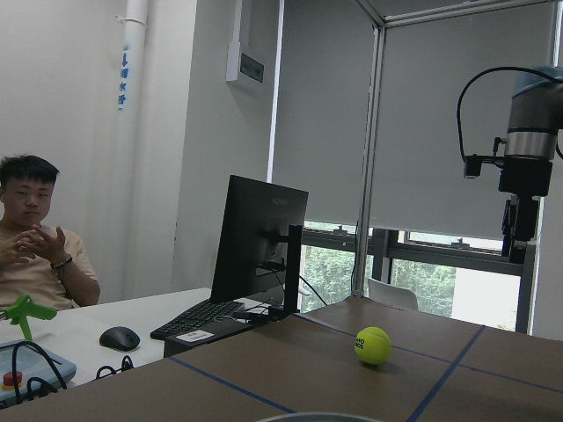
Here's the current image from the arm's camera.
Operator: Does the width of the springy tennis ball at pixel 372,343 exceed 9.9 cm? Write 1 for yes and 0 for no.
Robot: 0
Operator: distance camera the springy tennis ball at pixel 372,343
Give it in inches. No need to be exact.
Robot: 30 in.
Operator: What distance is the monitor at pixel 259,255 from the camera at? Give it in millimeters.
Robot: 1136 mm.
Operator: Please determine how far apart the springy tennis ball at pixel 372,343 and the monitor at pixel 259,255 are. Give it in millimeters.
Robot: 461 mm.
